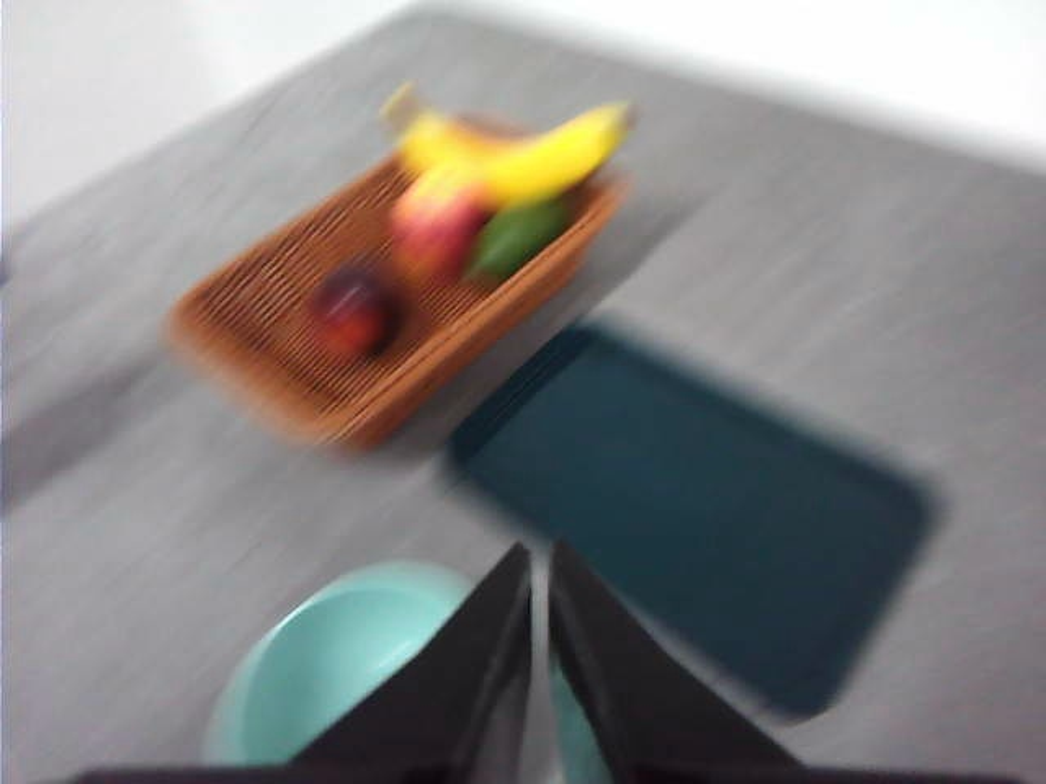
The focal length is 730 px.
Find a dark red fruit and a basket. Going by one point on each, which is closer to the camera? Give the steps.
Dark red fruit: at (353, 306), depth ≈ 49.2 cm
Basket: at (241, 325), depth ≈ 54.2 cm
Depths: 49.2 < 54.2
Answer: dark red fruit
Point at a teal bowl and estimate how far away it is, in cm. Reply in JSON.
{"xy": [365, 624], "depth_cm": 37.7}
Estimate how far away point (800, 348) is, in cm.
51.0
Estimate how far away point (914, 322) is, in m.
0.516
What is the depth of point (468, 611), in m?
0.096
